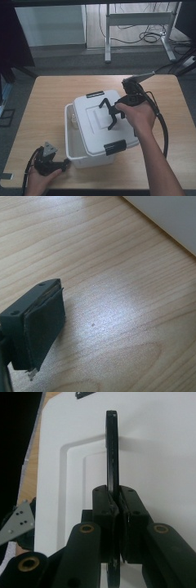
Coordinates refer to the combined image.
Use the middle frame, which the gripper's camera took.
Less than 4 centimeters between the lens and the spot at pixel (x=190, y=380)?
Nope
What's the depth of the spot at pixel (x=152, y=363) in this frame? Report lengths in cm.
That's 8.9 centimeters.
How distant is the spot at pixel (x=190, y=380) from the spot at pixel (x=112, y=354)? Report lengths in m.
Roughly 0.042 meters in a straight line.
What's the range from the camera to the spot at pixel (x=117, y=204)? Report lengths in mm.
Approximately 141 millimeters.
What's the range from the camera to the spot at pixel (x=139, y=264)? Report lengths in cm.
The depth is 11.6 centimeters.
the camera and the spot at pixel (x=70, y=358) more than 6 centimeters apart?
Yep
